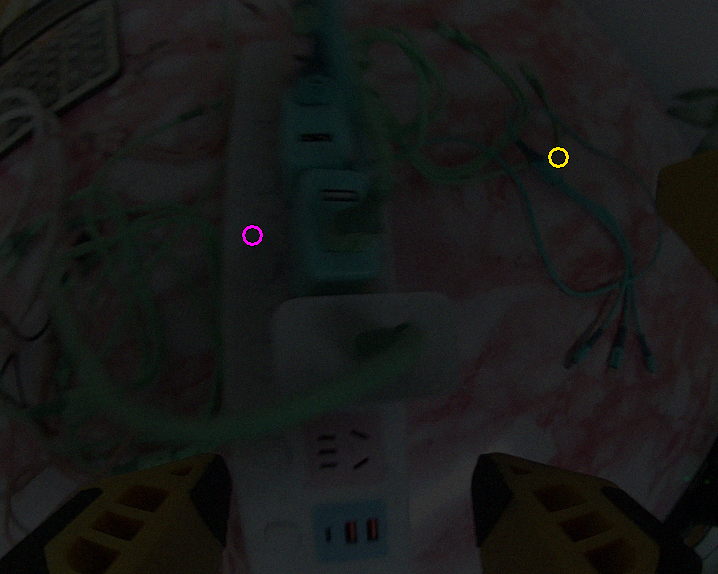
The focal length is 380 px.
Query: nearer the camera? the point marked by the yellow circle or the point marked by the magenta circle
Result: the point marked by the magenta circle
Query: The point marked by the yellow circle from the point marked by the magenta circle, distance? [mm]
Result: 223mm
